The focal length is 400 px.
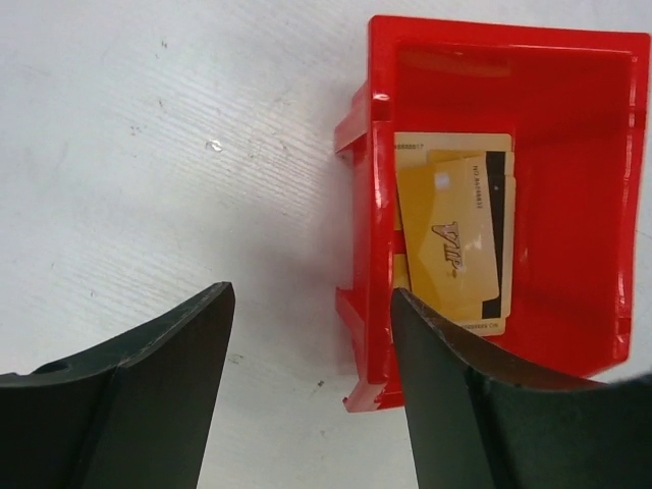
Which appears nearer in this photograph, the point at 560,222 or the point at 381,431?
the point at 560,222

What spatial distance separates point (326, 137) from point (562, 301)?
15.4cm

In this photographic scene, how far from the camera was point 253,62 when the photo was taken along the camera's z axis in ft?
0.701

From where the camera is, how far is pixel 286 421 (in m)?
0.239

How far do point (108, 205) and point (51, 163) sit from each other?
0.034 m

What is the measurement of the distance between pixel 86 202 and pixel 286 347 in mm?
135

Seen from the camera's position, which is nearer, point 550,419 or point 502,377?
point 550,419

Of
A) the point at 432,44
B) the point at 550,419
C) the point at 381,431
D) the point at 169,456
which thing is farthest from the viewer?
the point at 381,431

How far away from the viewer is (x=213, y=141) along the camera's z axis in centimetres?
21.5

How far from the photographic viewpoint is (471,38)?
0.148m

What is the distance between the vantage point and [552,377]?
0.227ft

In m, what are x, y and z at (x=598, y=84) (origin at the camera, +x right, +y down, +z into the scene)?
(0.119, -0.071, 0.171)

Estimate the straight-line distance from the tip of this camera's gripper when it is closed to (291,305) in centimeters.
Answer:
8.5

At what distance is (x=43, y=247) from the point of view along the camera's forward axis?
20.8 centimetres

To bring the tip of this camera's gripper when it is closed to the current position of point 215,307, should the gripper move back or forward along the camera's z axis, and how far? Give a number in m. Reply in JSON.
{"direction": "back", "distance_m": 0.023}

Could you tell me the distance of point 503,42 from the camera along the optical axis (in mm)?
151

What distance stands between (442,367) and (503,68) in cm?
14.2

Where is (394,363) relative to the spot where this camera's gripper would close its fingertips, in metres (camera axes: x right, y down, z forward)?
(0.034, 0.029, 0.012)

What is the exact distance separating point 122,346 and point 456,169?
7.66 inches

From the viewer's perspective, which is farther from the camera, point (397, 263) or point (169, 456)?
point (397, 263)

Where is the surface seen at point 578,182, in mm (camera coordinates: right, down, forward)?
(126, -33, 196)

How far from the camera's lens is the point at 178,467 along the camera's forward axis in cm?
9.8

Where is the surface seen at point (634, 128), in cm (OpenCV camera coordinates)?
(13.2, -5.1, 16.8)

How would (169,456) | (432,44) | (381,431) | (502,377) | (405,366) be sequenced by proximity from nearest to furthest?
1. (502,377)
2. (169,456)
3. (405,366)
4. (432,44)
5. (381,431)

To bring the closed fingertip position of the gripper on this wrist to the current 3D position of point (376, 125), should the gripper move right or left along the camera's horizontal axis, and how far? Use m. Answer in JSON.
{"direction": "right", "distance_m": 0.024}

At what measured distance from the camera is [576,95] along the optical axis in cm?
18.2

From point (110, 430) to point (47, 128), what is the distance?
195mm
